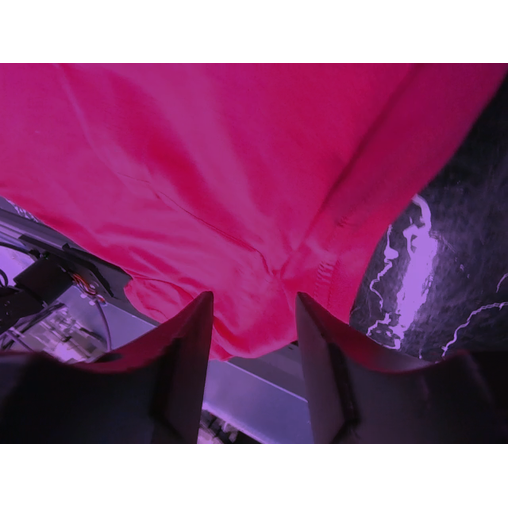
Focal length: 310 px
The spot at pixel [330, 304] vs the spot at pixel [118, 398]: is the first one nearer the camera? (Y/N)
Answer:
N.
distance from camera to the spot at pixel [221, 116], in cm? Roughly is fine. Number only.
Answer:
15
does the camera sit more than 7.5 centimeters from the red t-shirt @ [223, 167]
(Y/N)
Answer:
Y.
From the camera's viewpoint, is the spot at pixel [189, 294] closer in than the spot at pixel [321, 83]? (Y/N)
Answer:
N.
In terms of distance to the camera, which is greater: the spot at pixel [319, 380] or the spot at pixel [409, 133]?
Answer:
spot at pixel [409, 133]
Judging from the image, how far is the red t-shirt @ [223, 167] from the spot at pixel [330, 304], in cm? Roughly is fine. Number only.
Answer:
11
